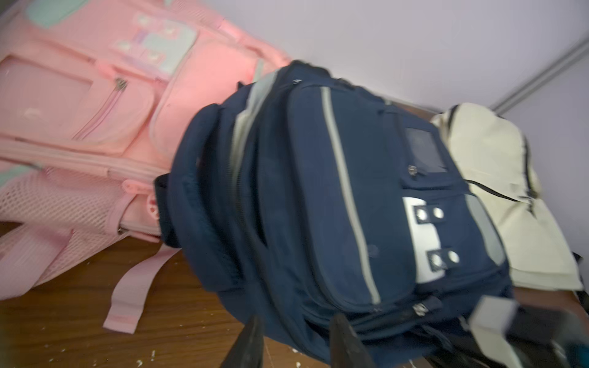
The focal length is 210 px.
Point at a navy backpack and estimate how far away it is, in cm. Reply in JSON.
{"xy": [322, 213], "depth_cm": 16.2}
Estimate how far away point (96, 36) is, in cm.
24.7
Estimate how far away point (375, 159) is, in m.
0.22
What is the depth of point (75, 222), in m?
0.18
